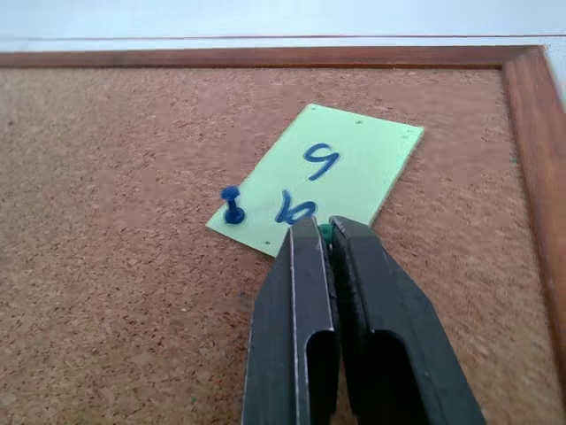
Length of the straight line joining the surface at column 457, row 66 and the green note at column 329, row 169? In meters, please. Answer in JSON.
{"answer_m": 0.091}
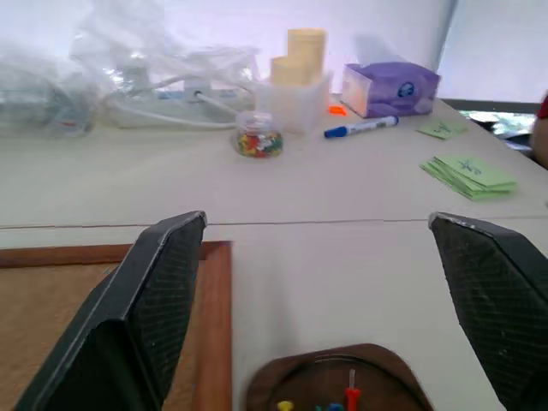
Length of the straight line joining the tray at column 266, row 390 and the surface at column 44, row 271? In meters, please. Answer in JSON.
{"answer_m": 0.173}
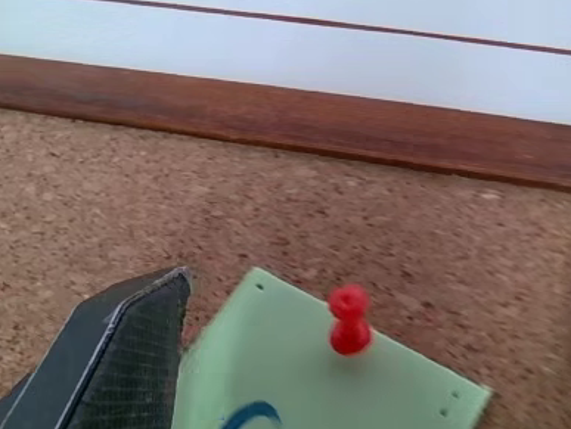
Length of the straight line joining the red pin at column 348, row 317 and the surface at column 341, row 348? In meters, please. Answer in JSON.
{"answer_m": 0.007}
